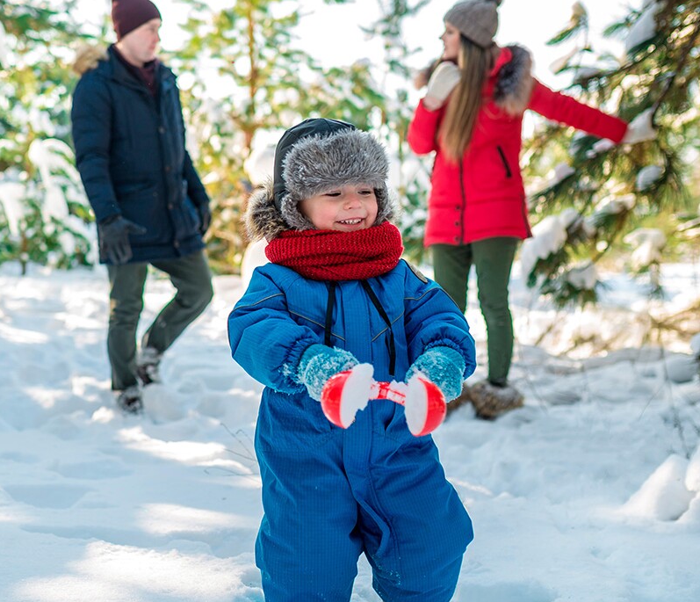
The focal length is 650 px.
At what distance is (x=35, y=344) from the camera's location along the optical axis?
14.8 feet

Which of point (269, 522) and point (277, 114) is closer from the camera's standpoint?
point (269, 522)

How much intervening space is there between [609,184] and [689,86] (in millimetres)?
1282

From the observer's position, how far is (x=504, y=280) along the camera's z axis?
10.9 feet

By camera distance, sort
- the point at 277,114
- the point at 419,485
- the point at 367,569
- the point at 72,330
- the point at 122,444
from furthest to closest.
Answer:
the point at 277,114 > the point at 72,330 > the point at 122,444 > the point at 367,569 > the point at 419,485

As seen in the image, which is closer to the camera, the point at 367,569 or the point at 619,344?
the point at 367,569

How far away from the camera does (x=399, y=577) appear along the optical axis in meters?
1.48

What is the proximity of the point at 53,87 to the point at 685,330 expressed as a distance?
23.9 feet

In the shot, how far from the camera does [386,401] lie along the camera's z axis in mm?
1502

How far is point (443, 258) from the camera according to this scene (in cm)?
345

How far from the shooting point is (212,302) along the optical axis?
6733 mm

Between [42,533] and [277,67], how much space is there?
19.5 feet

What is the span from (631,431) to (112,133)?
116 inches

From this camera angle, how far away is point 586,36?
3.65 m

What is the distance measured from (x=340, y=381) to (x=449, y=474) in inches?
67.7

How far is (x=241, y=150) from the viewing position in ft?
24.0

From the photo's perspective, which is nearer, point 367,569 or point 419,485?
point 419,485

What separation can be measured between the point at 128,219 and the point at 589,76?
8.47 feet

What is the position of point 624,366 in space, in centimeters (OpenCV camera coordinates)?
(189, 45, 447)

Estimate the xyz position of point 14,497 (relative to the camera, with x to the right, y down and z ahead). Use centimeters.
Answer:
(-117, 69, 226)

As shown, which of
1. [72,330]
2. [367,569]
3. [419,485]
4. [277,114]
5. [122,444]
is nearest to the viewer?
[419,485]

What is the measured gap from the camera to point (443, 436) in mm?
3178

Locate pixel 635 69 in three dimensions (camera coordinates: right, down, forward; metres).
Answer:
(1.59, -1.29, 3.62)
